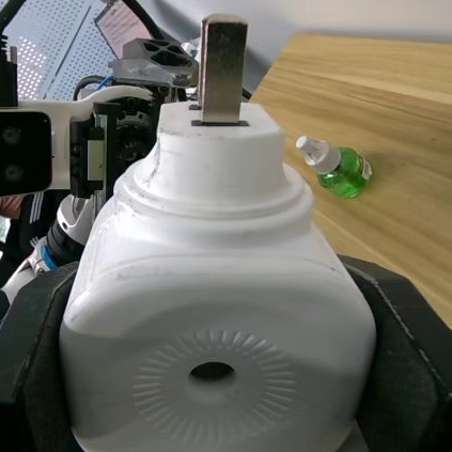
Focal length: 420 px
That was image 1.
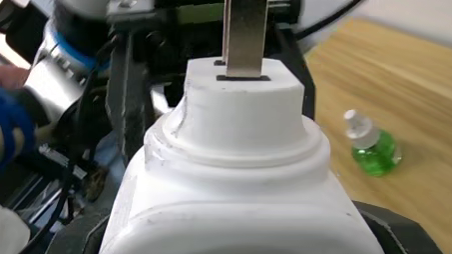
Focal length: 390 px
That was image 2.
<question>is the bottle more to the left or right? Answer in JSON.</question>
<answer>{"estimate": "right"}</answer>
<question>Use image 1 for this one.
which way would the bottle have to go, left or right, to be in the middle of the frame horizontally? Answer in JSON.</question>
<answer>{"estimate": "left"}</answer>
